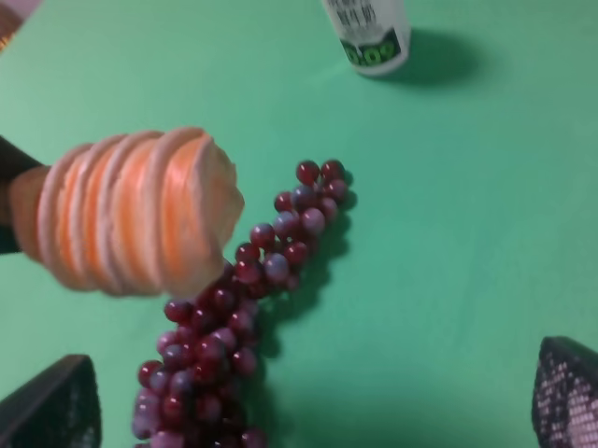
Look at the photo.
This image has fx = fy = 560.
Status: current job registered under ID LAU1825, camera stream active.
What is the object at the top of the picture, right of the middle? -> It's the lower part of a white container with dark and green markings.
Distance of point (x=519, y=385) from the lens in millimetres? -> 321 millimeters.
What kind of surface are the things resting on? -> A plain green surface
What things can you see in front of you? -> I can see a bunch of dark red grapes, a ridged orange object, part of a white container with green on it, and dark gripper tips.
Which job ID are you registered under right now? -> Job ID LAU1825
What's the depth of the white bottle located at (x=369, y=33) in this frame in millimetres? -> 460 millimeters.
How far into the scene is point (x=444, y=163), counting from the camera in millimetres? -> 423 millimeters.
